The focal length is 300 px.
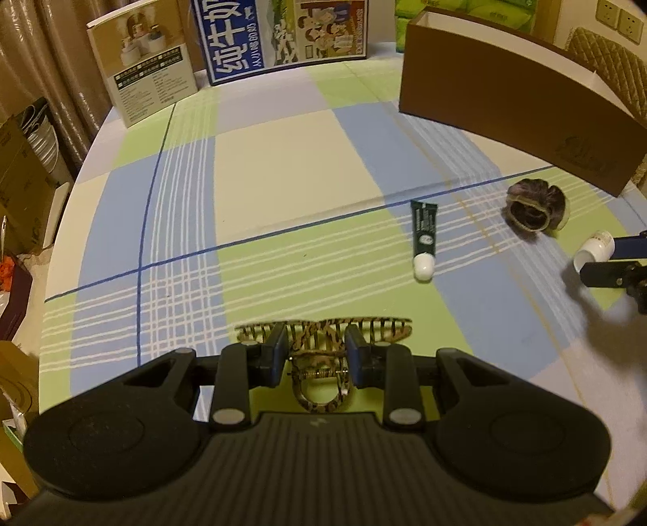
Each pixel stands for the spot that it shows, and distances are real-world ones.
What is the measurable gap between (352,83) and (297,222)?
28.7 centimetres

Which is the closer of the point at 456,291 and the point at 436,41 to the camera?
the point at 456,291

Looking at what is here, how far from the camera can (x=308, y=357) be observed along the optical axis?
0.158 meters

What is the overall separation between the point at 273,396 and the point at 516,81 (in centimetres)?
37.8

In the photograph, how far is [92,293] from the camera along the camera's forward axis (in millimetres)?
215

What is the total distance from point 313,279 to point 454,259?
0.368 ft

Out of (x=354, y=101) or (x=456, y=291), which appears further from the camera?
(x=354, y=101)

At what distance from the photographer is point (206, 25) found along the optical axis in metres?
0.334

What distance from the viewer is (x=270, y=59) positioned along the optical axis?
42.2 cm

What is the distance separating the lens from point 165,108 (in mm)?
399

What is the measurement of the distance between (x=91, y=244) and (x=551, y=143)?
1.763 ft

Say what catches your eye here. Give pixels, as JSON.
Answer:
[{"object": "bottle", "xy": [595, 247]}]

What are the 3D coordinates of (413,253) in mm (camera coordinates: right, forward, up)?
(73, 222, 3)

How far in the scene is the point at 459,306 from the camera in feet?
0.648

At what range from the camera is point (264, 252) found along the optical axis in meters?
0.234

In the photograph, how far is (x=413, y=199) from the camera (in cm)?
25.9

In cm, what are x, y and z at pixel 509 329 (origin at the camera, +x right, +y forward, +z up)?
(13.9, 18.2, -5.3)

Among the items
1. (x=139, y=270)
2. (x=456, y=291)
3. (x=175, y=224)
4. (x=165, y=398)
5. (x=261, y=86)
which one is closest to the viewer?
(x=165, y=398)
